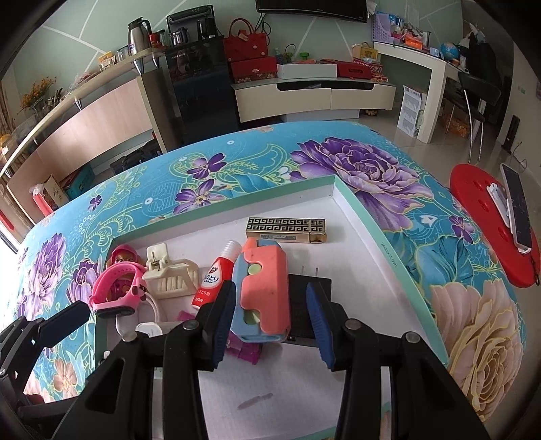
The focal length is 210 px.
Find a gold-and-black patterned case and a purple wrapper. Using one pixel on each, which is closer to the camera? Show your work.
Gold-and-black patterned case: pixel (286, 228), depth ~ 20.7 cm
Purple wrapper: pixel (245, 350), depth ~ 14.0 cm
Depths: 14.0 < 20.7
Closer to the camera: purple wrapper
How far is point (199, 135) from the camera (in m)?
1.134
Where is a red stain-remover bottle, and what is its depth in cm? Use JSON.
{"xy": [211, 281], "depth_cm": 17.1}
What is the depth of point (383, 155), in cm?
29.8
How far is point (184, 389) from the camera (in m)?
0.046
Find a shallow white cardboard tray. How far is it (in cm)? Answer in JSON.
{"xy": [358, 217], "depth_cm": 20.6}
